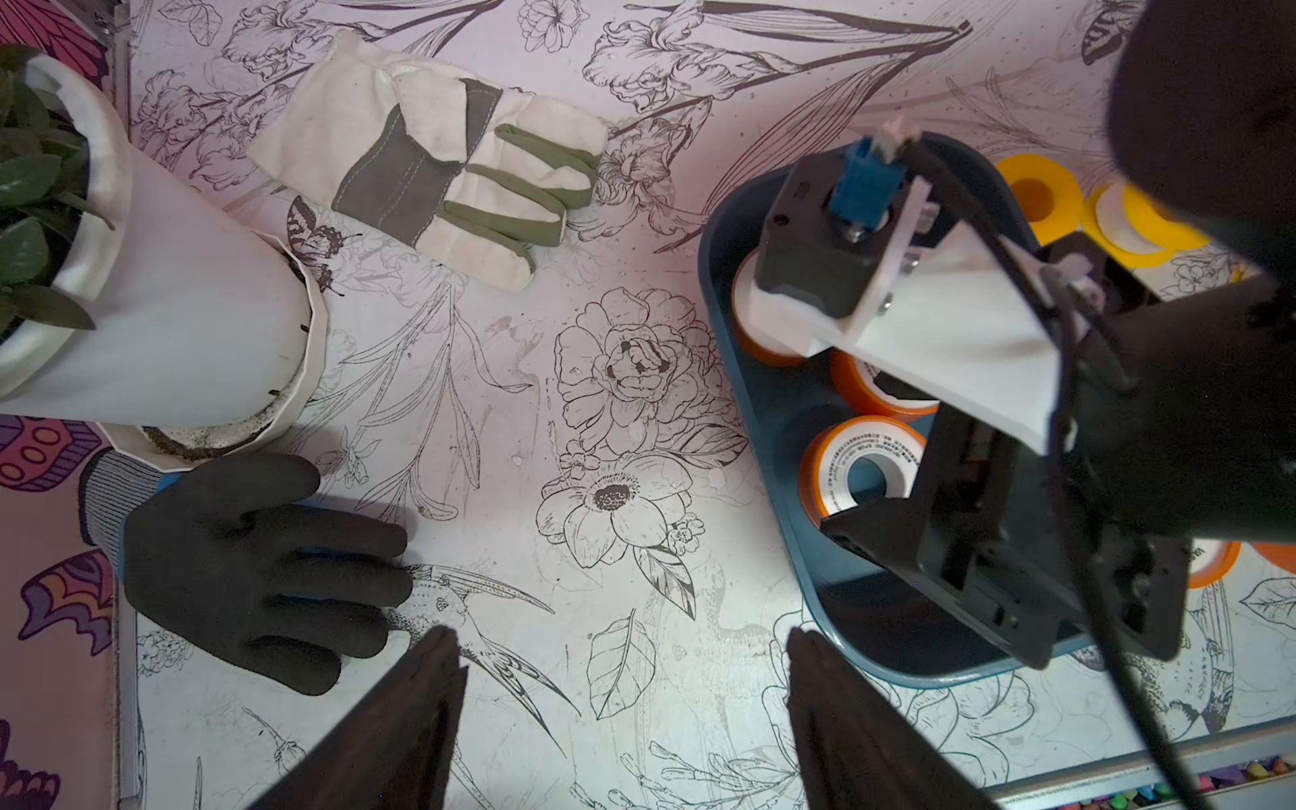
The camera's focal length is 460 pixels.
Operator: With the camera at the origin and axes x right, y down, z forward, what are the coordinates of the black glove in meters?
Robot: (-0.212, 0.101, 0.272)
